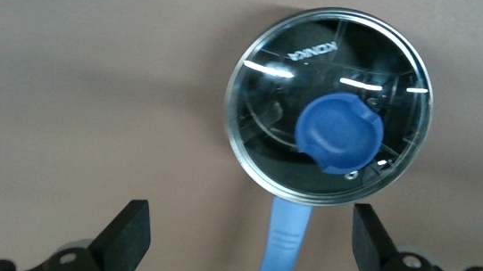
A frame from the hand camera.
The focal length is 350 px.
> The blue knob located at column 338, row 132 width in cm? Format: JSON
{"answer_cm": 6.2}
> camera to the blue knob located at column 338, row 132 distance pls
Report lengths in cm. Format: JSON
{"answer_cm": 24.3}
